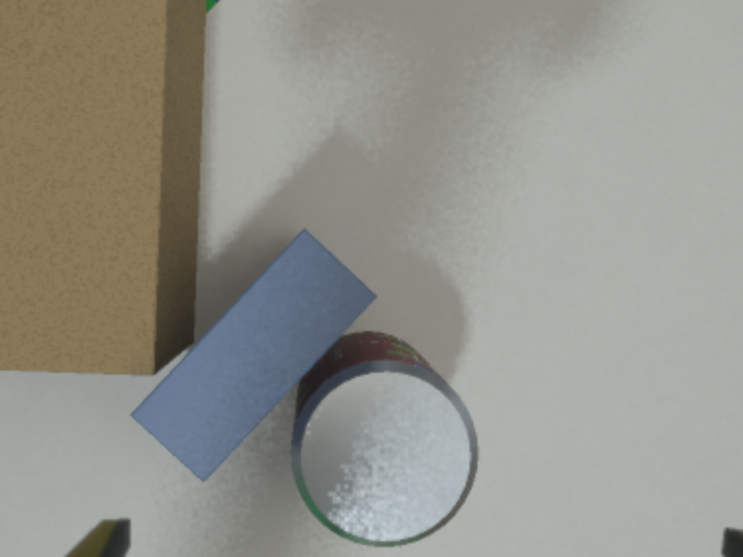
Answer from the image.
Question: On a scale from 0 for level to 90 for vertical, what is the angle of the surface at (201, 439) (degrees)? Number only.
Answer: 0

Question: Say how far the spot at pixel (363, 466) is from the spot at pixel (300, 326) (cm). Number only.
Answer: 6

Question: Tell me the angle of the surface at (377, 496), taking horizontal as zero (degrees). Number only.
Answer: 0

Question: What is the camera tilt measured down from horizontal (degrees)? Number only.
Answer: 85

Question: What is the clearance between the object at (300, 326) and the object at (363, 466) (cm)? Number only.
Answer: 1

